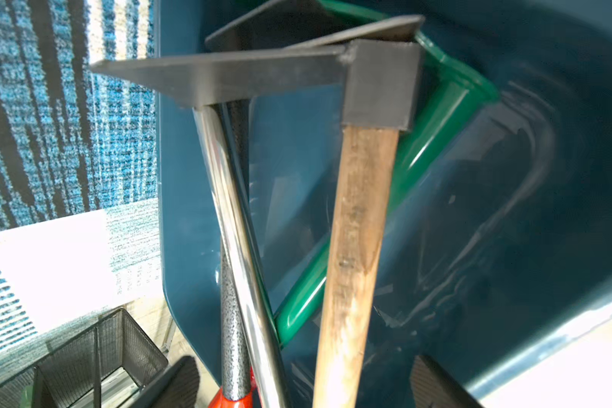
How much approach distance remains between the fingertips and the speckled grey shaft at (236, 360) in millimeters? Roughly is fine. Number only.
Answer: 71
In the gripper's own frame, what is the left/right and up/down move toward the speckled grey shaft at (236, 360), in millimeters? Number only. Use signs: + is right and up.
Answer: (-54, -86)
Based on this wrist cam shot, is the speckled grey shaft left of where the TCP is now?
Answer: yes
